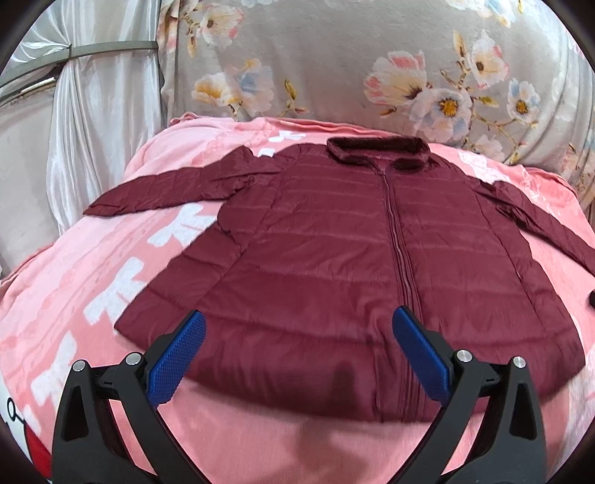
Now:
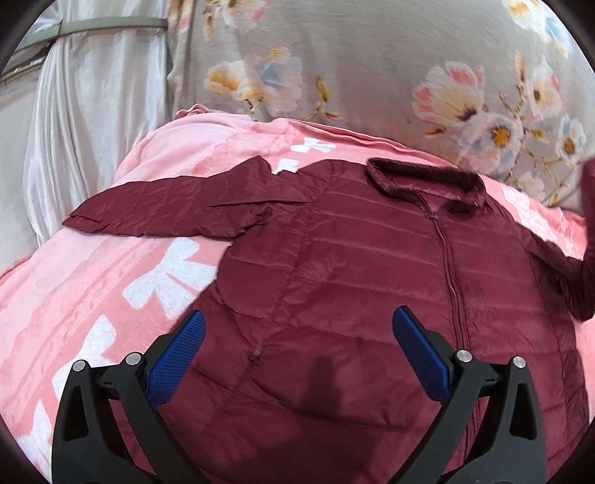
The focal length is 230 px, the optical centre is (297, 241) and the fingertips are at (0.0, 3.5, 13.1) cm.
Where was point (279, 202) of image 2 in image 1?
[259, 173]
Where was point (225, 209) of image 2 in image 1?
[220, 181]
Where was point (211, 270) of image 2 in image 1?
[213, 217]
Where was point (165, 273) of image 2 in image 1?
[179, 224]
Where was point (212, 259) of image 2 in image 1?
[212, 212]
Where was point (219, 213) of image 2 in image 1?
[216, 184]
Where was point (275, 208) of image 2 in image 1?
[257, 177]
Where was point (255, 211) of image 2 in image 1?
[242, 180]
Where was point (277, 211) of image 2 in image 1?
[258, 179]
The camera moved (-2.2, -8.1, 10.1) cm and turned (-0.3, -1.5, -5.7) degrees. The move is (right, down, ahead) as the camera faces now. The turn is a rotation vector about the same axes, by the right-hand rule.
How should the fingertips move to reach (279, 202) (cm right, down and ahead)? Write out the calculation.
Same point in image 1: (259, 173)
Lens distortion: too large to triangulate
Depth ≈ 30.7 cm
Right of the camera = (x - centre x) * depth / focal length = (279 - 297) * 30.7 / 230 = -2.4 cm
Down from the camera = (y - centre y) * depth / focal length = (202 - 241) * 30.7 / 230 = -5.2 cm
Offset = (right, down, depth) - fingertips = (-2.4, -5.2, 30.7) - (0.0, 3.5, 13.1) = (-2.4, -8.7, 17.6) cm
Between the fingers? no
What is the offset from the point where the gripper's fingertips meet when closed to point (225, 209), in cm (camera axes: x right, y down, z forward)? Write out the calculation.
Same point in image 1: (220, 181)
Lens distortion: too large to triangulate
Depth ≈ 29.3 cm
Right of the camera ≈ -9.6 cm
Down from the camera ≈ -4.2 cm
Offset = (right, down, depth) - fingertips = (-9.6, -4.2, 29.3) - (0.0, 3.5, 13.1) = (-9.6, -7.7, 16.2) cm
Between the fingers? no
